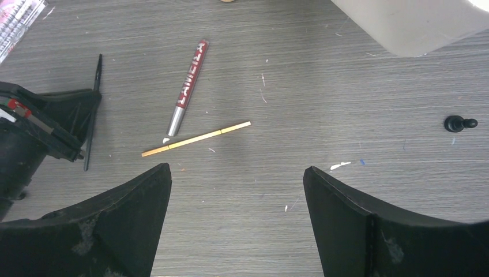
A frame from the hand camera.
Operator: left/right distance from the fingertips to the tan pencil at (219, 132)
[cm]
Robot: left by 2.5
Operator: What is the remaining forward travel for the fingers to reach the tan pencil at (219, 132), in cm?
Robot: 13.7
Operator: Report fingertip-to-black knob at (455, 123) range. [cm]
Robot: 30.6
